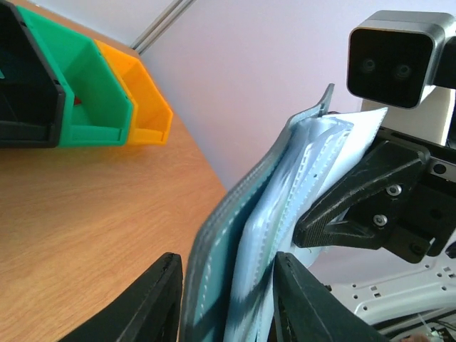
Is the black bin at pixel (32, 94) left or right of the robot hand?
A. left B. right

A. left

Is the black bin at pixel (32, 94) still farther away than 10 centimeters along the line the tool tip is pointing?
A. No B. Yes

B. Yes

